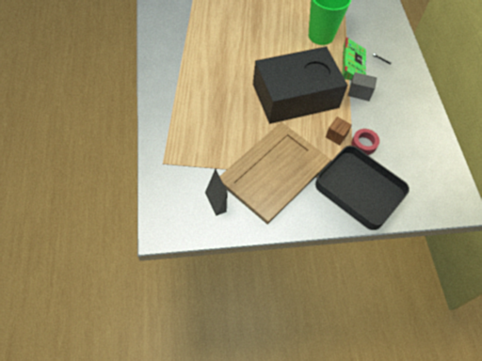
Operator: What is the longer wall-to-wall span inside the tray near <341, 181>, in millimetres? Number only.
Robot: 135
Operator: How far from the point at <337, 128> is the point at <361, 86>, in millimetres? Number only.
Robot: 116
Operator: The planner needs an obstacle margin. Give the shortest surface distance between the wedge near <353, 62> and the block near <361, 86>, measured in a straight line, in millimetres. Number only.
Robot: 14
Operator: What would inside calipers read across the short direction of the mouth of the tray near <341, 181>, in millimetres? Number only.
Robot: 105
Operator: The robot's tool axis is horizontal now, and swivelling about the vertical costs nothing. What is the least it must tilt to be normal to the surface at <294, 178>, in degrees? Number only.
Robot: 90
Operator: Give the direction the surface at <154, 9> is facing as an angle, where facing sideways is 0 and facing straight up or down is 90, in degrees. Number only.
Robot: 90
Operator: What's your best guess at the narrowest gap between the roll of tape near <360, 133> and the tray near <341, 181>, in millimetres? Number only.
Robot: 8
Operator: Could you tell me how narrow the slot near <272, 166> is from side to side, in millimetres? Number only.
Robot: 51
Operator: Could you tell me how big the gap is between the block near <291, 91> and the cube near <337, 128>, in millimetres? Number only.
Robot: 38
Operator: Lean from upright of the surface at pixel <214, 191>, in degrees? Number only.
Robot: 16
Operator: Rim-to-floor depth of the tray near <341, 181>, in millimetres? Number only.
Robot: 23
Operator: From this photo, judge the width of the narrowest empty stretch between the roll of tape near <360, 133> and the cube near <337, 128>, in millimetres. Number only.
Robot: 12
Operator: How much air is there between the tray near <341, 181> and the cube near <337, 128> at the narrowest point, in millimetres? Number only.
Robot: 17
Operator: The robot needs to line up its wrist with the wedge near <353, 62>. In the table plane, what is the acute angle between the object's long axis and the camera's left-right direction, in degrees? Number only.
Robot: 83
